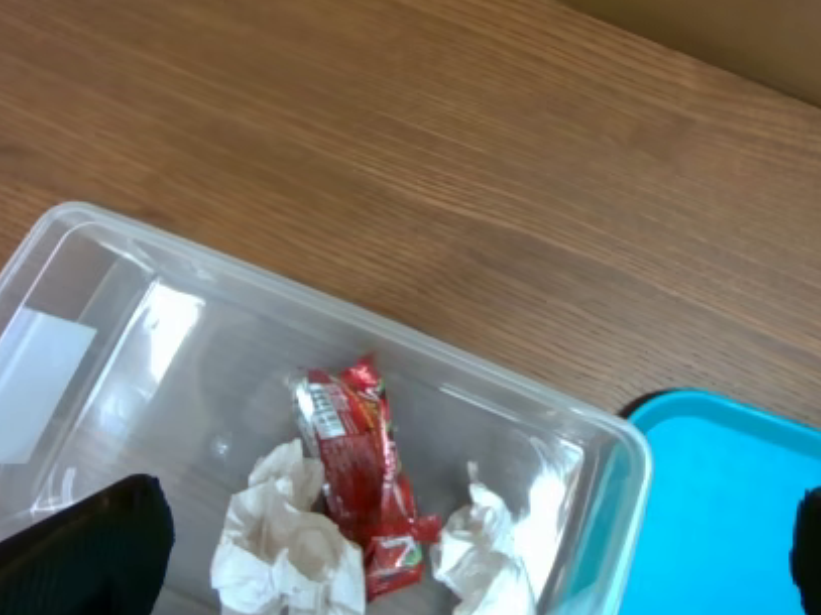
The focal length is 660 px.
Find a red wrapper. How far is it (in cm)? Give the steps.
Position in the image: (341, 402)
Edge pixels: (324, 371), (411, 584)
Span in pixels = √((411 − 324)² + (584 − 371)²) = 230 px
Physical span ≈ 12.2 cm
Depth = focal length × physical span / span in pixels = 660 × 12.2 / 230 = 35.0 cm
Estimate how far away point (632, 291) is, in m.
0.42
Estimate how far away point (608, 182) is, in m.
0.44
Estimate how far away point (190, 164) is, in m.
0.44
